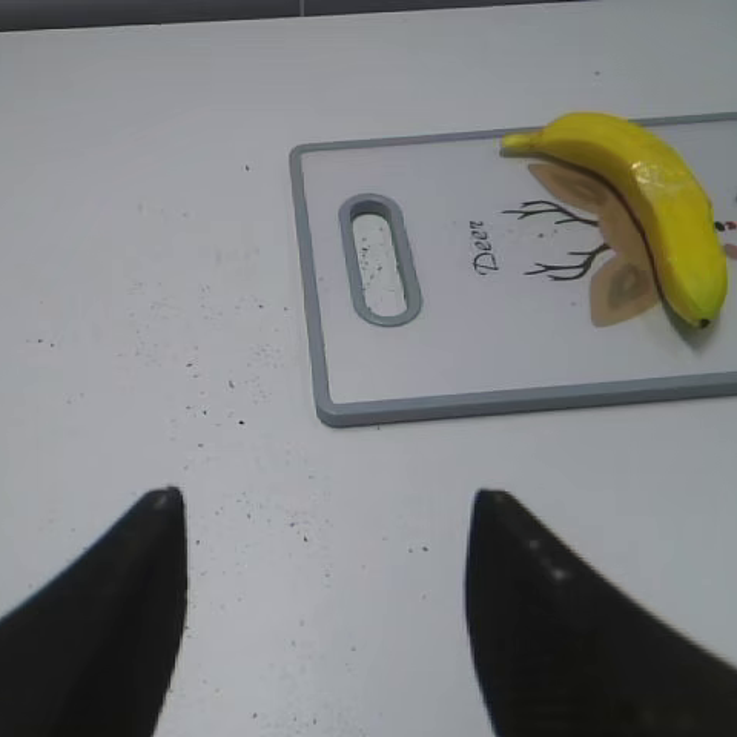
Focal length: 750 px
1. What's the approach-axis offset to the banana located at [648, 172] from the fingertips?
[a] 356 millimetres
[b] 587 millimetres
[a] 356 millimetres
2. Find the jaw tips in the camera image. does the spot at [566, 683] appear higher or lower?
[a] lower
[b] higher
[a] lower
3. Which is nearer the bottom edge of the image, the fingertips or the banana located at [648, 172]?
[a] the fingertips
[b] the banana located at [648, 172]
[a] the fingertips
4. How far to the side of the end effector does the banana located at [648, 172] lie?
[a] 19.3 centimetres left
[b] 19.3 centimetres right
[b] 19.3 centimetres right
